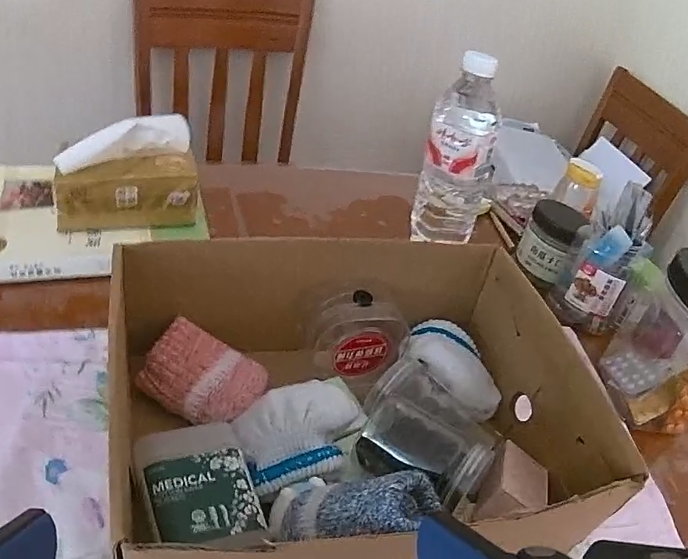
| the surface at (x=301, y=489) observed depth | 312 millimetres |
| Euclidean distance the surface at (x=373, y=164) to the surface at (x=534, y=176) | 452 millimetres |
| range to the surface at (x=397, y=5) | 1256 millimetres |
